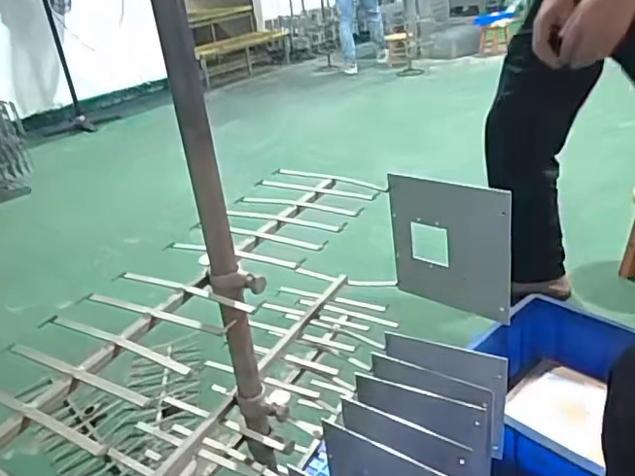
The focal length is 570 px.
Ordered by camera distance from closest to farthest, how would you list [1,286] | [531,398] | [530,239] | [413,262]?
1. [413,262]
2. [531,398]
3. [530,239]
4. [1,286]

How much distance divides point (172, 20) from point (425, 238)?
407 mm

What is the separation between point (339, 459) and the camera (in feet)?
2.129

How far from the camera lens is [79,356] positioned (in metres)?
1.818

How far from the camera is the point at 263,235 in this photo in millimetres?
600

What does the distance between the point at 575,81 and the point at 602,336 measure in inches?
22.27

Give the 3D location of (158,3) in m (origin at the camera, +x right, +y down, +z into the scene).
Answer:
(-0.118, -0.174, 0.419)

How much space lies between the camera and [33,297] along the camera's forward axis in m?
2.008

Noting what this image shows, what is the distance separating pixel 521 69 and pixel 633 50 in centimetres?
27.0

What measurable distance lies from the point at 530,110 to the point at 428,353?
0.859 m

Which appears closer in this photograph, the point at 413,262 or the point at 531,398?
the point at 413,262

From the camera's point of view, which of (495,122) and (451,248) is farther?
(495,122)

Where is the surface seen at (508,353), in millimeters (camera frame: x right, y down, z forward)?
(423, 256, 1268)

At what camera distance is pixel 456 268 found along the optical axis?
0.699 meters

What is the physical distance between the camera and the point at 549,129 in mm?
1405

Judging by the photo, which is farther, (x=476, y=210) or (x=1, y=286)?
(x=1, y=286)

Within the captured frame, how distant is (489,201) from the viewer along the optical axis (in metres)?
0.620

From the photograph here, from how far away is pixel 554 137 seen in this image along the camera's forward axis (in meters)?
1.421

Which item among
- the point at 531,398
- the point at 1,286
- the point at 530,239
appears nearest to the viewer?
the point at 531,398

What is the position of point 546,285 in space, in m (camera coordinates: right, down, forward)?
(0.658, 0.136, 1.645)

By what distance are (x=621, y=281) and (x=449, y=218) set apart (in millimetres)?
1299

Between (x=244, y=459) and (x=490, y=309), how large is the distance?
337mm

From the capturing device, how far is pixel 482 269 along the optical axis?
0.676 m
